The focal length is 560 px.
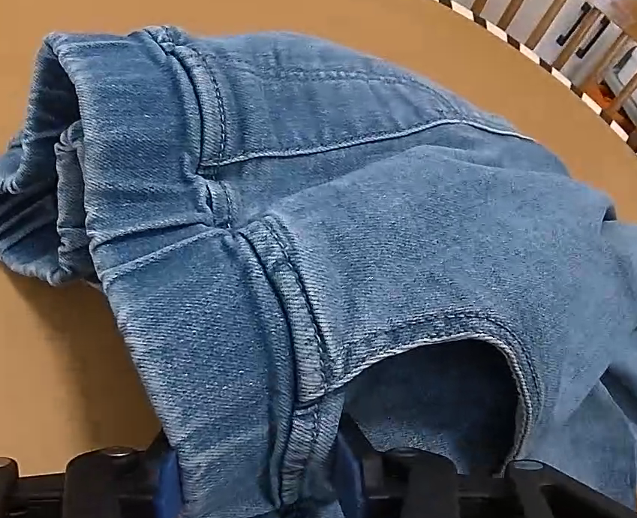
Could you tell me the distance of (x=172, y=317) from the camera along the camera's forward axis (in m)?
0.113

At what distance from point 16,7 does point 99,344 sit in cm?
23.2

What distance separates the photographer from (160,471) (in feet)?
0.314

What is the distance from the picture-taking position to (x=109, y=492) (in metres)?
0.081

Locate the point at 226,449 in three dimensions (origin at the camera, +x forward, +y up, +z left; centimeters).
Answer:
(11.2, -4.0, 1.9)

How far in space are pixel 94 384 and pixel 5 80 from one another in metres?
0.169

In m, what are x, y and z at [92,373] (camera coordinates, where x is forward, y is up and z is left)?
(0.181, -0.040, 0.079)

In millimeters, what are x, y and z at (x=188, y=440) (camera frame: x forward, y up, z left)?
(108, -37, 26)

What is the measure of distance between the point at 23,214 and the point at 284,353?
0.123m

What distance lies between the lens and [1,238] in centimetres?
18.1

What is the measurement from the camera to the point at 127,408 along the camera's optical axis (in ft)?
0.592

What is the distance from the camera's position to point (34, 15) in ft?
0.921

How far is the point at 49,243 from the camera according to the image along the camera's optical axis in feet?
0.605

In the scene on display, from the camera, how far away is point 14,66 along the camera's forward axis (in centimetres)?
24.9

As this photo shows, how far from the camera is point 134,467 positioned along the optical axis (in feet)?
0.307
